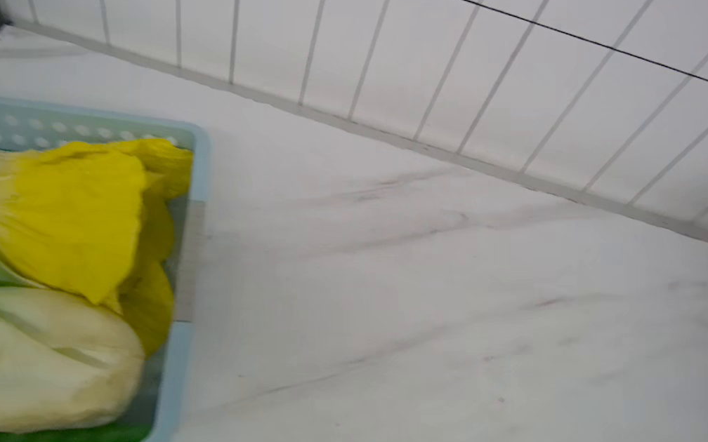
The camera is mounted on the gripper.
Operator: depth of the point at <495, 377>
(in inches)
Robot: Roughly 15.3 inches from the viewpoint.
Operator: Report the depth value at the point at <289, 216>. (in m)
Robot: Roughly 0.411 metres.
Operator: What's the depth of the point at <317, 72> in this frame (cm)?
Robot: Maybe 45.9 centimetres.
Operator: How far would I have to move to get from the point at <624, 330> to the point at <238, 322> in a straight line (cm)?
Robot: About 35.1 centimetres apart.
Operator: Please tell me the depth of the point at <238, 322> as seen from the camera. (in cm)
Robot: Estimated at 34.1 centimetres.
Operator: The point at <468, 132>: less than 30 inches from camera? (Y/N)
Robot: Y
